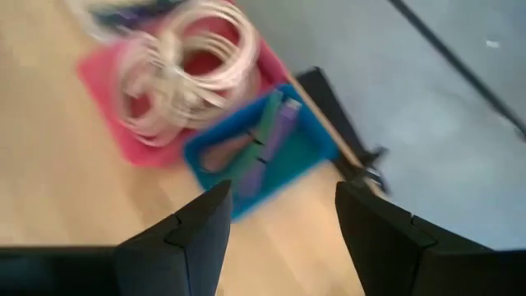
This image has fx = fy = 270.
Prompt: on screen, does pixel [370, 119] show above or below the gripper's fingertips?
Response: In the image, pixel [370, 119] is above the gripper's fingertips.

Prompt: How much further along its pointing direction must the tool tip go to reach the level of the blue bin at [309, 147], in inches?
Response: Estimated 12.0 inches.

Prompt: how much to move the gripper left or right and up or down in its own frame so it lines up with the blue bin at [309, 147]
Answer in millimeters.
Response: Go 64 millimeters right and 94 millimeters down.

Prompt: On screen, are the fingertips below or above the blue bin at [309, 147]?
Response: The fingertips appear below the blue bin at [309, 147] in the image.

